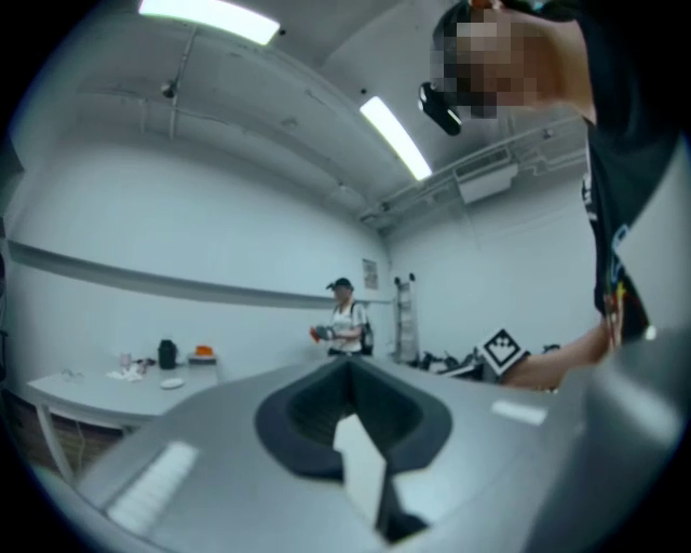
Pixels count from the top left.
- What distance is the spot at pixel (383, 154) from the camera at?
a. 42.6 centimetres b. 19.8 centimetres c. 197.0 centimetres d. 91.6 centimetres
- c
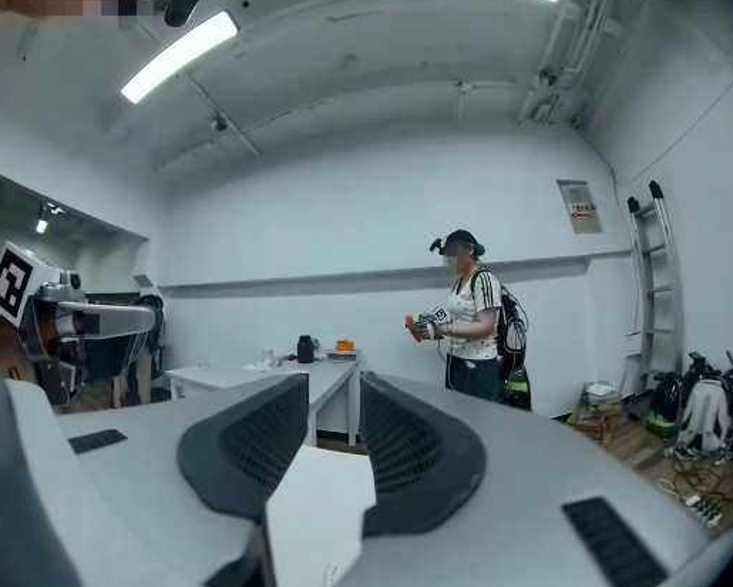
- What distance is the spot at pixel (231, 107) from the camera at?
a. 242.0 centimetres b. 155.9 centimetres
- b
